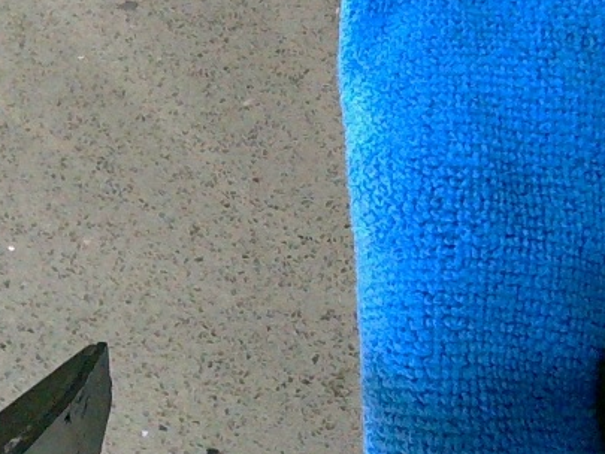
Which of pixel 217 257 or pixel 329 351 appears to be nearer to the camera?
pixel 329 351

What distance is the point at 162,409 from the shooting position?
0.874ft

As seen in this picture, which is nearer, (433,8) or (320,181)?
(433,8)

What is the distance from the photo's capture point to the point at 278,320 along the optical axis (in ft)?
0.883

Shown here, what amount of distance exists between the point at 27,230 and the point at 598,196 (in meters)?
0.282

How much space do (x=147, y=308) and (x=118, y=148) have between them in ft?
0.290

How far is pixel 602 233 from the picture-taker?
104 millimetres

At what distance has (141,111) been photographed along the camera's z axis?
0.317m

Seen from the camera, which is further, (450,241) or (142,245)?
(142,245)

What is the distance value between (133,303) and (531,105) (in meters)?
0.222

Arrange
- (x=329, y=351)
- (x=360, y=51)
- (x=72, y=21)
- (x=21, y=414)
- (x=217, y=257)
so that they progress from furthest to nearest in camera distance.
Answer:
(x=72, y=21)
(x=217, y=257)
(x=329, y=351)
(x=360, y=51)
(x=21, y=414)

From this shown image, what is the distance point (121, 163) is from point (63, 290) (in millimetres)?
71

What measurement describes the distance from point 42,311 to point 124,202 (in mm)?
68

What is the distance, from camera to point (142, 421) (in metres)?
0.266

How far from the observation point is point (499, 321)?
9.6cm

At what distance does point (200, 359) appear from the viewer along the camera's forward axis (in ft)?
0.886

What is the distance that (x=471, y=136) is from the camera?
0.106 meters

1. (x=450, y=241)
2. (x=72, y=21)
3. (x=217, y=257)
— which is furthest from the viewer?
(x=72, y=21)

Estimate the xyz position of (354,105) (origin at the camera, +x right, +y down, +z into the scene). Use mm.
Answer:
(10, -24, 119)

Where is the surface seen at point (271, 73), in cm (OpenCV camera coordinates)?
(-1.6, -7.9, 30.9)

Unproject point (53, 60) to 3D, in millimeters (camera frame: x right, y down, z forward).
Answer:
(-142, -95, 338)

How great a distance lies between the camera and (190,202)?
11.63 inches
